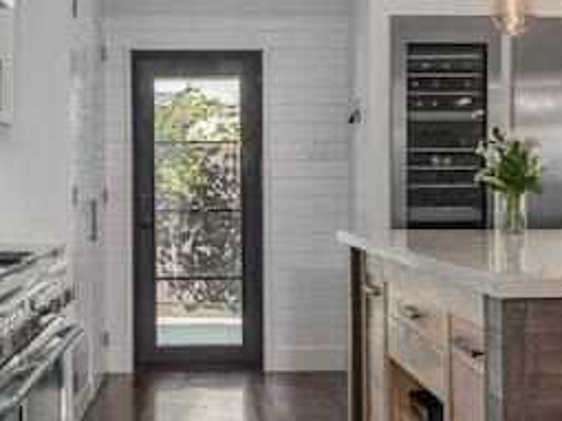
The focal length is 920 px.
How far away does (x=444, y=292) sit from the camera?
92.1 inches

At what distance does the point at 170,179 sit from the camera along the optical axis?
5.66 meters

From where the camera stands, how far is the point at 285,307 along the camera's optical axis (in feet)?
18.7

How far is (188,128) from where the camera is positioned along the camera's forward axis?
567 cm

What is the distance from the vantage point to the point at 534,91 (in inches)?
199

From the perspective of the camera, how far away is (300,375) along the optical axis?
5.55 meters

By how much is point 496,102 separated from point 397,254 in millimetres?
2631

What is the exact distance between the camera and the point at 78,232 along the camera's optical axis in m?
4.30

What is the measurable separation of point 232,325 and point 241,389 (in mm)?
662

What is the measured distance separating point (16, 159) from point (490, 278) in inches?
107

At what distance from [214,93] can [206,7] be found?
0.53 metres

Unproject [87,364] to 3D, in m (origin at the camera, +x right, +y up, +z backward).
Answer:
(-0.99, -0.78, -4.63)

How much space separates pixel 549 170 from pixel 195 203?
2085mm

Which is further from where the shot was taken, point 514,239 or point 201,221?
point 201,221

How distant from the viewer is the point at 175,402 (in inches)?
190

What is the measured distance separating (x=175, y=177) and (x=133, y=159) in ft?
0.92

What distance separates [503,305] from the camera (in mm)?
1819

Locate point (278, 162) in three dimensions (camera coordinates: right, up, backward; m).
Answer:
(-0.02, 0.30, -5.64)

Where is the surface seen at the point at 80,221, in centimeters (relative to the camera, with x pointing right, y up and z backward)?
(-97, -5, -438)

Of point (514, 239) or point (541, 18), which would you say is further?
point (541, 18)
